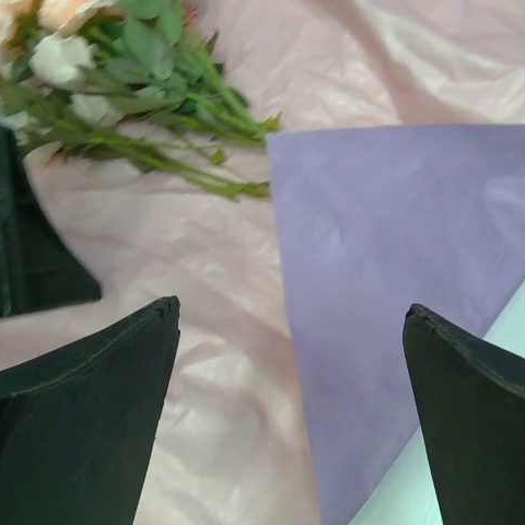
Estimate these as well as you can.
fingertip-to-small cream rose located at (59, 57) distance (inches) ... 12.3
